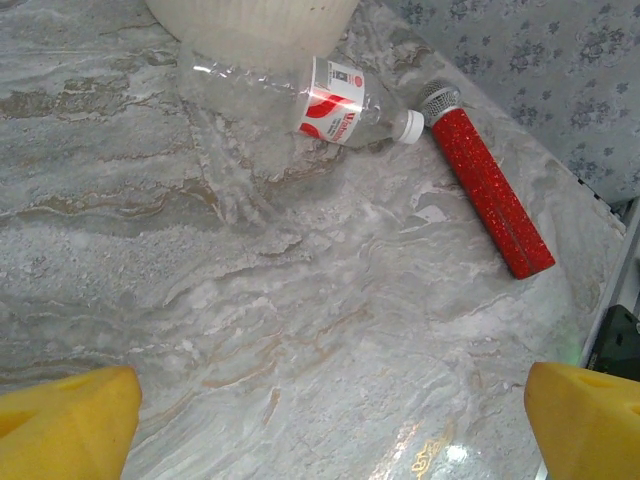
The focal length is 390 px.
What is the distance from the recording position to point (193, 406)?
0.254 metres

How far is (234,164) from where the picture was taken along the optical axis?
343 millimetres

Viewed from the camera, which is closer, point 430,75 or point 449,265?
point 449,265

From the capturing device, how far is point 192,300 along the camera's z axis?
282 mm

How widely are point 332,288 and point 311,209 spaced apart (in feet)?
0.243

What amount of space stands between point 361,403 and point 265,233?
0.152 meters

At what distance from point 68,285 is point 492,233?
370 millimetres

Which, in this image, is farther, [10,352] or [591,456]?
[10,352]

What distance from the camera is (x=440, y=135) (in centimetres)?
42.0

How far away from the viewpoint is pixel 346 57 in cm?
45.6

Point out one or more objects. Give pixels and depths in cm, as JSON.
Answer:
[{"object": "red glitter tube", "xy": [490, 191], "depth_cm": 39.1}, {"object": "white-capped bottle", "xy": [330, 100], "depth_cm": 33.5}]

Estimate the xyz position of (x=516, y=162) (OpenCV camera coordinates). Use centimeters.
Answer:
(23.6, -9.6, 48.1)

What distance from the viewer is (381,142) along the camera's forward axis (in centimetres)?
41.6

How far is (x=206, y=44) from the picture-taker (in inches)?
12.99

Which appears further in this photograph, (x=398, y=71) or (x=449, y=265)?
(x=398, y=71)

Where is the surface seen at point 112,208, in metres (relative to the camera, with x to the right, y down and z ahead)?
(-0.159, -0.024, 0.291)

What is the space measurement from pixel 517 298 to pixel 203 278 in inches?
11.78

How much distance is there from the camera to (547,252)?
0.375 meters
